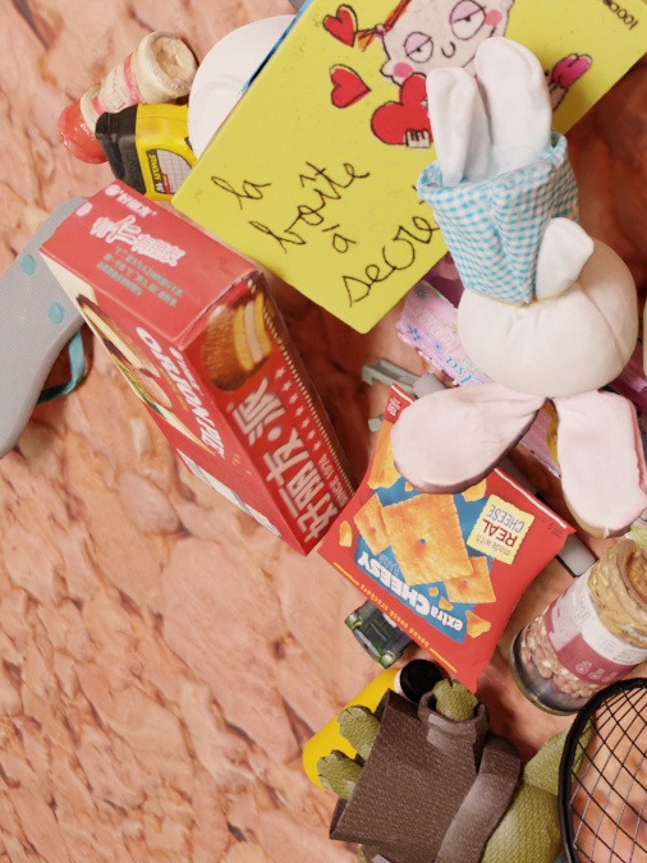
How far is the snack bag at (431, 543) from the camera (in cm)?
67.0
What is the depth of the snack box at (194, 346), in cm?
66.7
